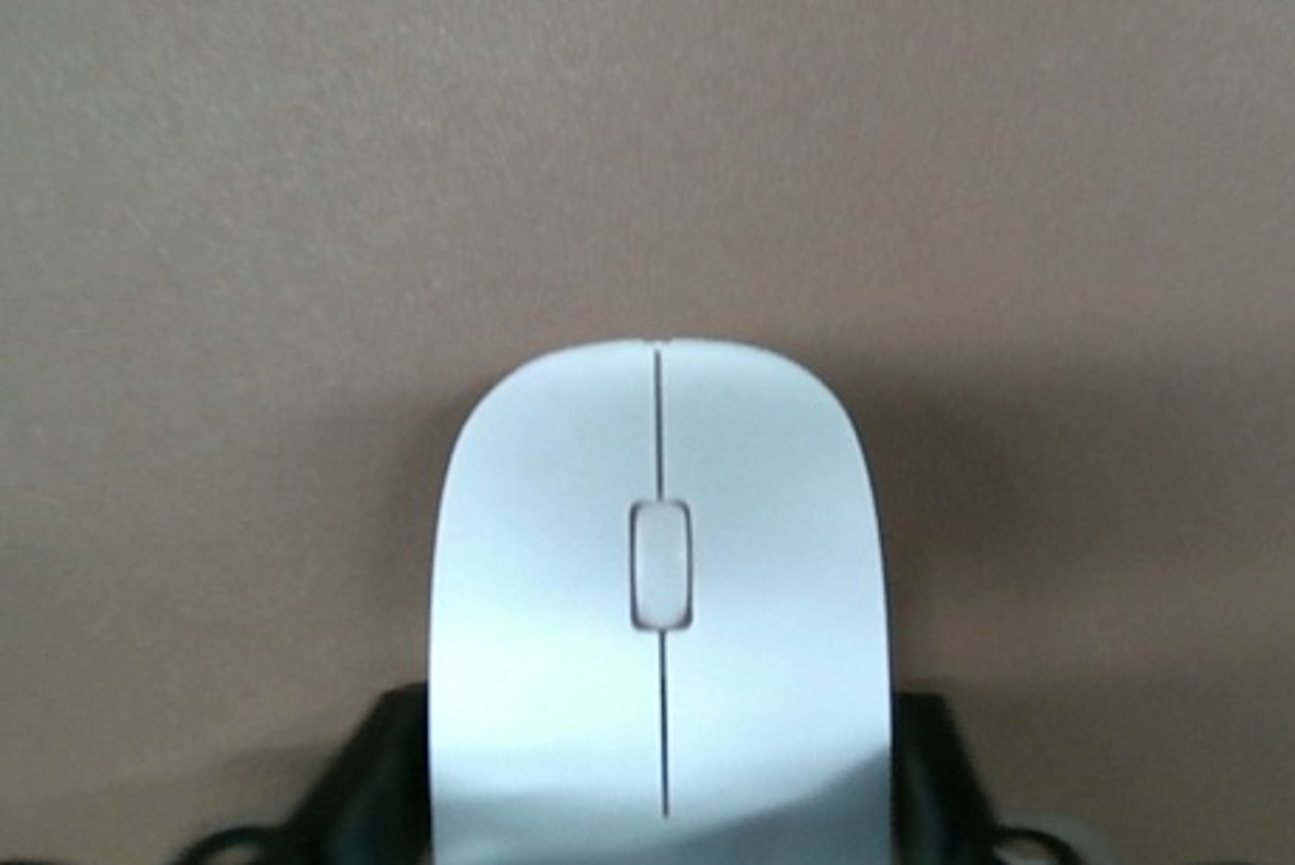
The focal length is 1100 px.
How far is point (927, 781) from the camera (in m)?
0.128
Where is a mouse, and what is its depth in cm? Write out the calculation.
Position in the image: (660, 626)
Endpoints: (429, 666), (888, 666)
Span in pixels = 888 - 429 = 459 px
Actual span ≈ 5.6 cm
Depth = focal length × actual span / span in pixels = 1100 × 5.6 / 459 = 13.4 cm
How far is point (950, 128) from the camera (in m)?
0.151
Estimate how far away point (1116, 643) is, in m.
0.160
